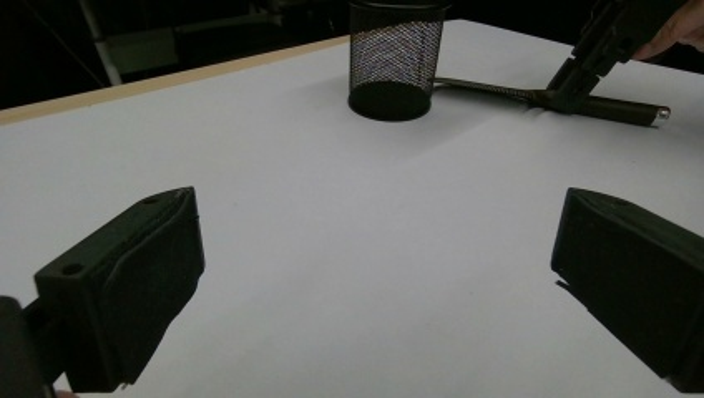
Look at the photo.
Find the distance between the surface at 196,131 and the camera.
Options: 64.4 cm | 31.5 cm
31.5 cm
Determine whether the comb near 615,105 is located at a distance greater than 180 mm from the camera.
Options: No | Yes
Yes
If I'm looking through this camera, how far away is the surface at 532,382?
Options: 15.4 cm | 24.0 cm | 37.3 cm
15.4 cm
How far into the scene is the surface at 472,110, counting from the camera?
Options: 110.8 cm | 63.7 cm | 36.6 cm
36.6 cm
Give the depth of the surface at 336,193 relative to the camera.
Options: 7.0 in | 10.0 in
10.0 in
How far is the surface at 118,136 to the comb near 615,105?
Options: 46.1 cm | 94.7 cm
46.1 cm
